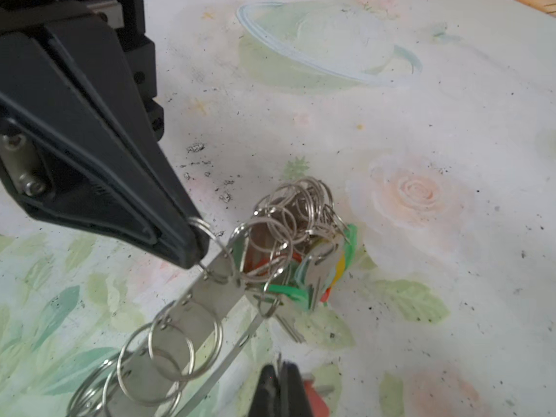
[request] Quick check: fingertips to the faint printed planet, along the approach axis, how far (centimetres)? Leave out the unit.
[reply] 40.4
[request] Relative to the TCP, is the faint printed planet off to the right?
[reply] yes
